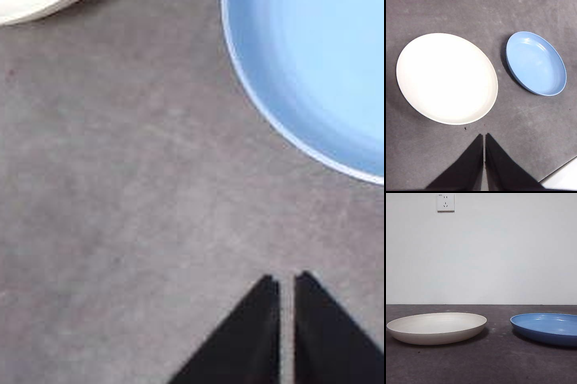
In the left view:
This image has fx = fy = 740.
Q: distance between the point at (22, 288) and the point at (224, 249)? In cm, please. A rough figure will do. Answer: Best guess: 11 centimetres.
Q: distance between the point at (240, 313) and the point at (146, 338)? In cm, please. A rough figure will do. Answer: Best guess: 25 centimetres.
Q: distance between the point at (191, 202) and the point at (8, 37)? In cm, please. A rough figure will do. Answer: Best guess: 15 centimetres.
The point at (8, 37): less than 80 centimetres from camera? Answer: yes
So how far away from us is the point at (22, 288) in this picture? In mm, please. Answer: 384 millimetres or so.
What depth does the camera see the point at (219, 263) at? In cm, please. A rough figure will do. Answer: Estimated at 34 centimetres.
